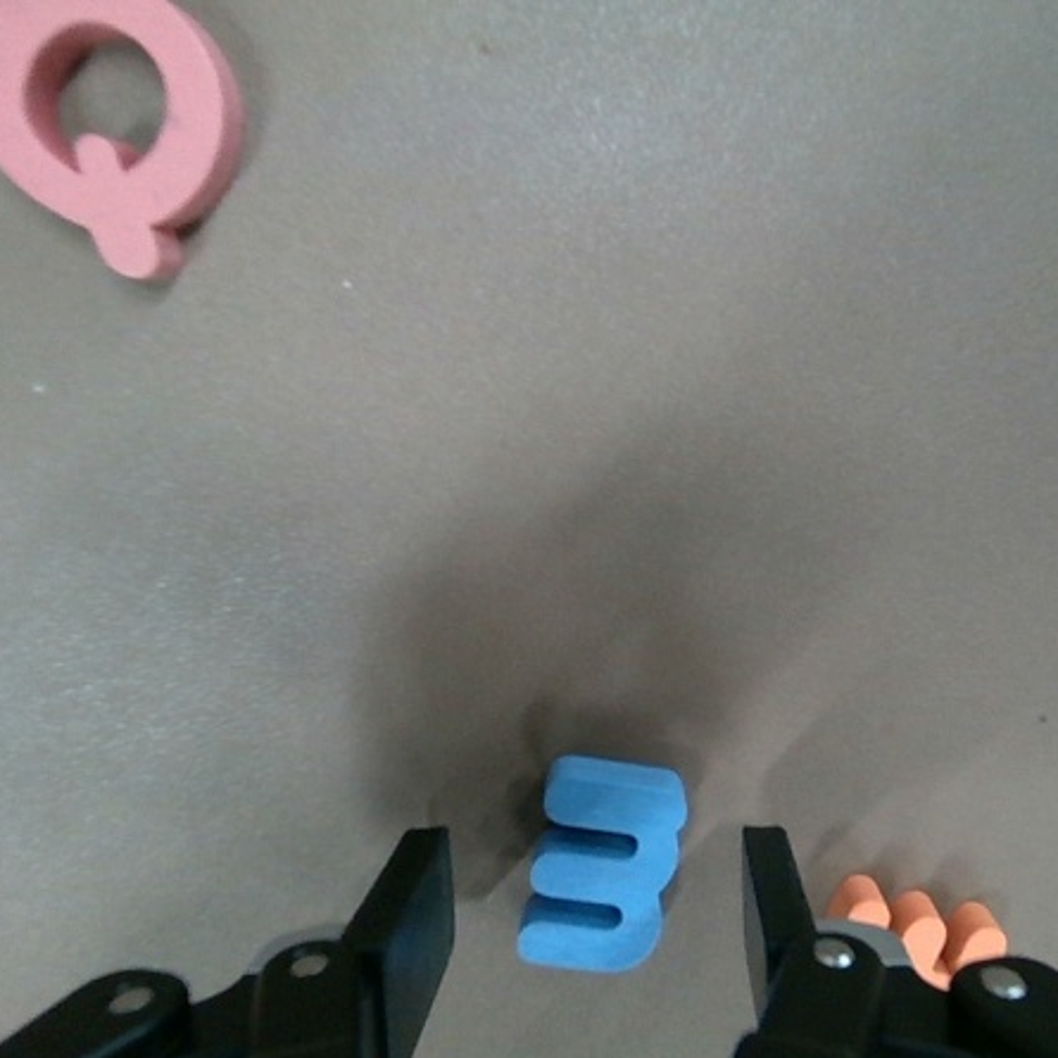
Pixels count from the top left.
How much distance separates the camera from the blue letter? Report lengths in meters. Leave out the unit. 0.154
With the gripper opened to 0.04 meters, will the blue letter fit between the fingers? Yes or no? yes
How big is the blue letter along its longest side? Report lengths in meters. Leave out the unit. 0.038
